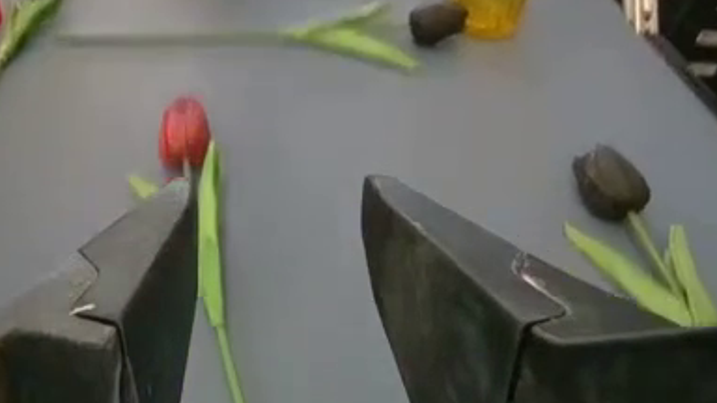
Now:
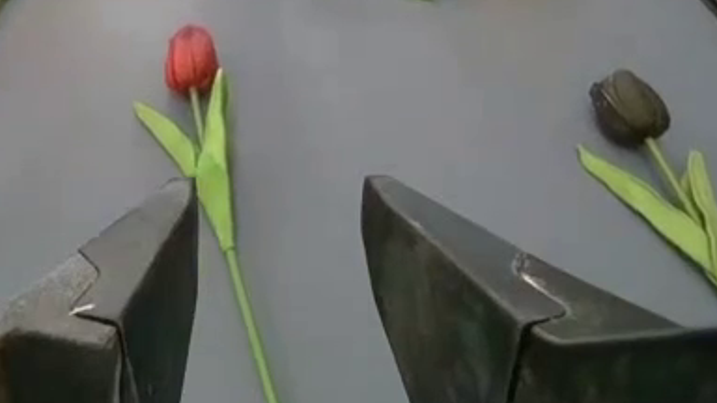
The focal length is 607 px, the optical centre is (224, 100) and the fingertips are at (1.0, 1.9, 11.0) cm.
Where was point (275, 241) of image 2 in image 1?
[265, 316]
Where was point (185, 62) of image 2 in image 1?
[179, 134]
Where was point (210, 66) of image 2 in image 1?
[202, 138]
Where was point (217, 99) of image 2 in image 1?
[209, 172]
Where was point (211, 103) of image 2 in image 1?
[204, 176]
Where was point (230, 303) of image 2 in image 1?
[219, 380]
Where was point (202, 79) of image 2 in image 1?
[195, 151]
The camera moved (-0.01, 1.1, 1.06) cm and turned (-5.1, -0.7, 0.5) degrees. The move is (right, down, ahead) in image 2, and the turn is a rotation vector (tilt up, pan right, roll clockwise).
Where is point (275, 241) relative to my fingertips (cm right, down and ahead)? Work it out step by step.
Same point in image 1: (265, 316)
Lens distortion: small
Without the rotation = (265, 316) rotated by (5.1, 0.7, -0.5) degrees = (273, 257)
Disparity in y = 257 - 241 = 16 px
Pixels from centre = 257 - 100 = 157 px
Depth = (focal length * move down - pixels from centre * move ahead) / disparity = (607 * 1.1 - 157 * 1.06) / 16 = (667.7 - 166.42) / 16 = 501.28 / 16 = 31.3 cm
Right of the camera = (x - centre x) * depth / focal length = (275 - 224) * 31.3 / 607 = 2.6 cm
Down from the camera = (y - centre y) * depth / focal length = (241 - 100) * 31.3 / 607 = 7.3 cm
Offset = (right, down, depth) - fingertips = (2.6, 7.3, 31.3) - (1.0, 1.9, 11.0) = (1.6, 5.4, 20.3) cm
If I closed now, would that point be between the fingertips? no
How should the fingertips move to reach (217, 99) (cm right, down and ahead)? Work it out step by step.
Same point in image 1: (209, 172)
Lens distortion: small
Without the rotation = (209, 172) rotated by (5.1, 0.7, -0.5) degrees = (217, 118)
Disparity in y = 118 - 99 = 19 px
Pixels from centre = 118 - 100 = 18 px
Depth = (focal length * move down - pixels from centre * move ahead) / disparity = (607 * 1.1 - 18 * 1.06) / 19 = (667.7 - 19.08) / 19 = 648.62 / 19 = 34.1 cm
Right of the camera = (x - centre x) * depth / focal length = (217 - 224) * 34.1 / 607 = -0.4 cm
Down from the camera = (y - centre y) * depth / focal length = (99 - 100) * 34.1 / 607 = -0.1 cm
Offset = (right, down, depth) - fingertips = (-0.4, -0.1, 34.1) - (1.0, 1.9, 11.0) = (-1.4, -2.0, 23.1) cm
If I closed now, would that point be between the fingertips? no
